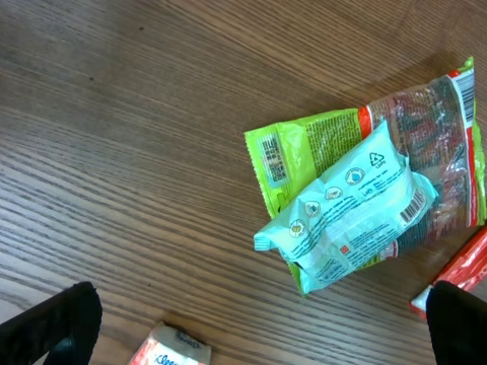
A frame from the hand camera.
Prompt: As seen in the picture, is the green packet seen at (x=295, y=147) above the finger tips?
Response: Yes.

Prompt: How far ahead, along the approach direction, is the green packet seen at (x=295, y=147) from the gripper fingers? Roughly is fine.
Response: About 151 mm, forward only.

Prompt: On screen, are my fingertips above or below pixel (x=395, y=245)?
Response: The fingertips appear below pixel (x=395, y=245) in the image.

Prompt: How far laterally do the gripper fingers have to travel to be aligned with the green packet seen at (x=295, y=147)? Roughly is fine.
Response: About 21 mm right, I think.

